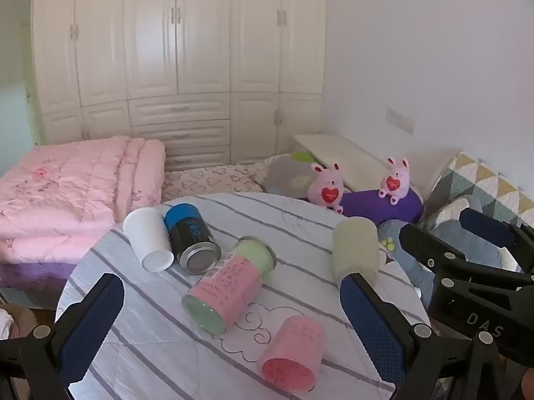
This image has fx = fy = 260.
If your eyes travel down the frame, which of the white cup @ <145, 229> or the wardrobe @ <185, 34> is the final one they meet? the white cup
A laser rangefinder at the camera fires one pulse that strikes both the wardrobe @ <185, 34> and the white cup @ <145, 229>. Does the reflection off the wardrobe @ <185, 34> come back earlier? no
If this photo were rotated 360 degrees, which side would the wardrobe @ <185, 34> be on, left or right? left
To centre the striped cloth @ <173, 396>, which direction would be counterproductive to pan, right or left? right
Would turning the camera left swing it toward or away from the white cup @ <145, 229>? toward
